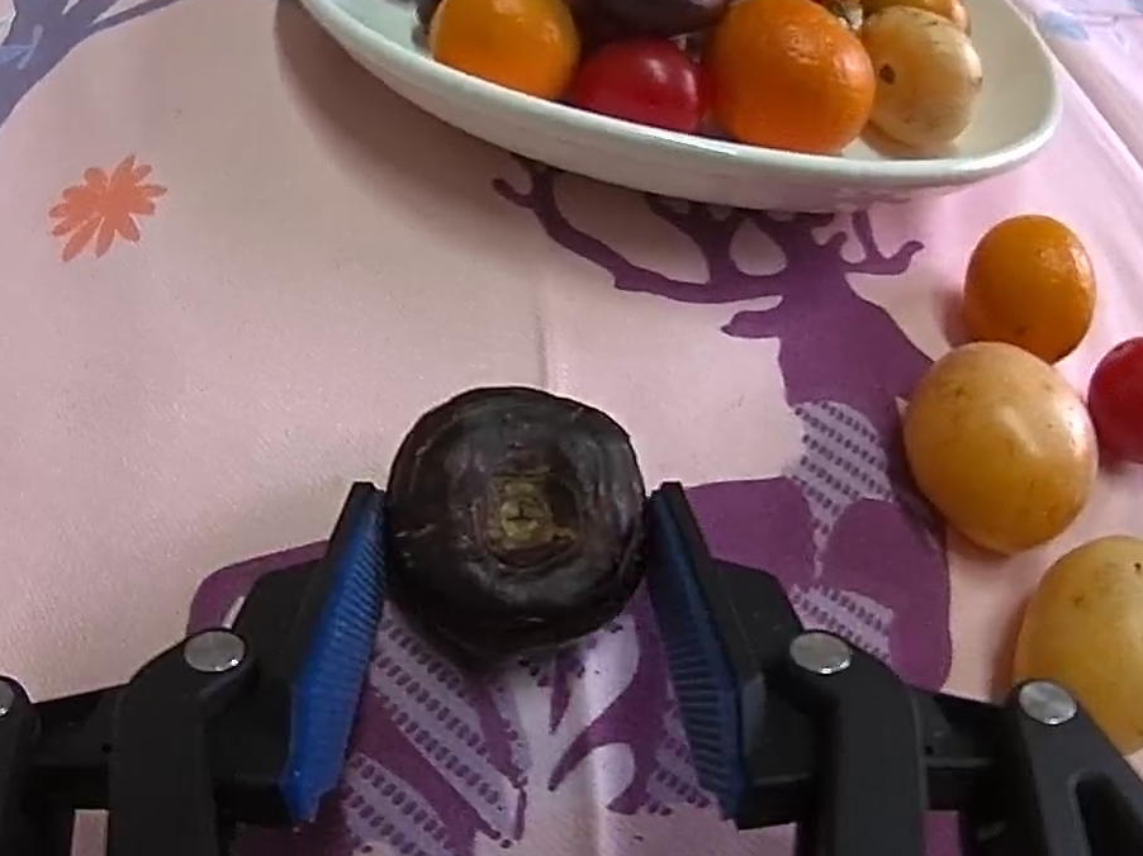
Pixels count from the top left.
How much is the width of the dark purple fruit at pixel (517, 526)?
3.8 cm
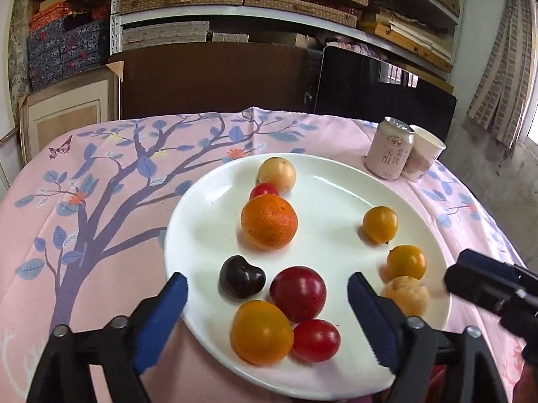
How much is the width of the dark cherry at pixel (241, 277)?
3.0 cm
